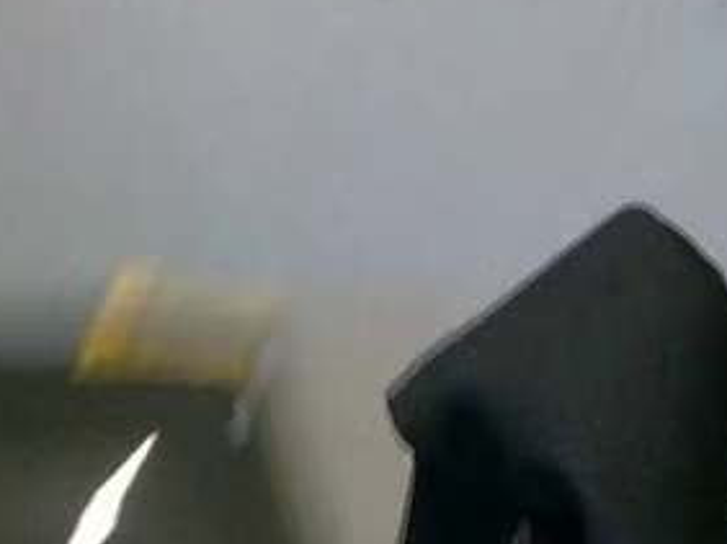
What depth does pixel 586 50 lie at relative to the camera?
395 mm

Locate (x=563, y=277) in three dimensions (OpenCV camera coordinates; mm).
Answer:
(19, 0, 99)

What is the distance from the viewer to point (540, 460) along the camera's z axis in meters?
0.089

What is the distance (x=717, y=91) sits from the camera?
0.370m

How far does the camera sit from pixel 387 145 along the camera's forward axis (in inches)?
16.94

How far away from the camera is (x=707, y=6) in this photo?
14.71 inches

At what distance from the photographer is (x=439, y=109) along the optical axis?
42.1 cm

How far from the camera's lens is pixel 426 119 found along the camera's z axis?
1.390 ft

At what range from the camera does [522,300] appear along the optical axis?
105 mm

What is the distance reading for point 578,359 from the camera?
90 mm
